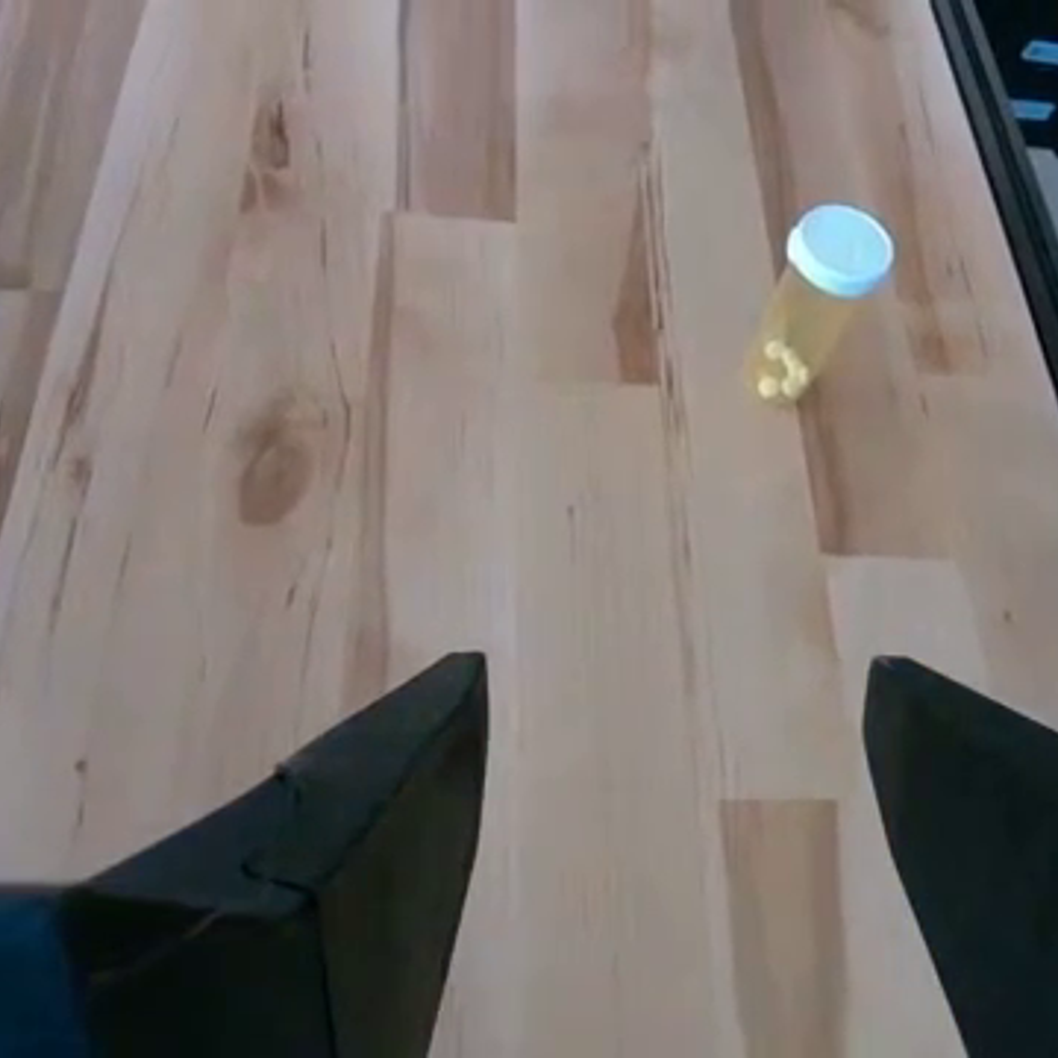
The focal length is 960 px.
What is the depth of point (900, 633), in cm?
27.1
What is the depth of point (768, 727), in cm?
25.1
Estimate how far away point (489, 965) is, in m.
0.214
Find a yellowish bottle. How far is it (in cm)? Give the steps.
Location: (841, 248)
Edges: (778, 283), (847, 328)
Size in pixels = √((847 − 778)² + (328 − 283)²) = 82 px
Physical size ≈ 2.3 cm
Distance from the camera = focal length × physical size ÷ size in pixels = 960 × 2.3 ÷ 82 = 26.9 cm
